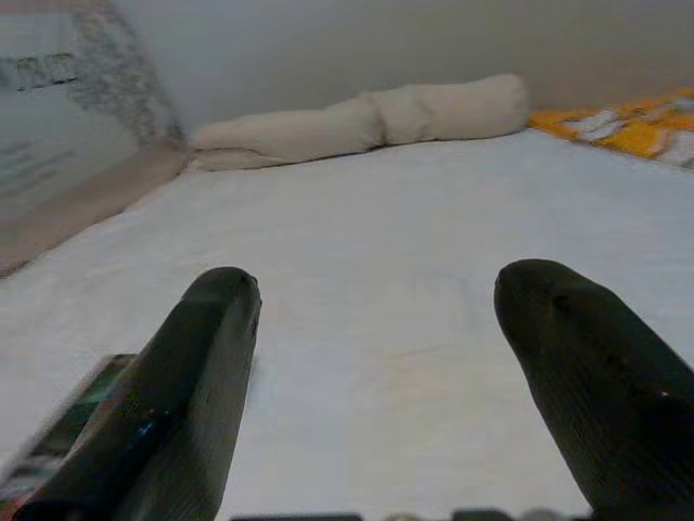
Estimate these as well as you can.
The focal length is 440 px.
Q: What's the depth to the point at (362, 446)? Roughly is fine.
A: 30 cm
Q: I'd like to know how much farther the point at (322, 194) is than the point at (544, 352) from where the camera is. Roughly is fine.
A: 74 cm
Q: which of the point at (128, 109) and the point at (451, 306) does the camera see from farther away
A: The point at (128, 109)
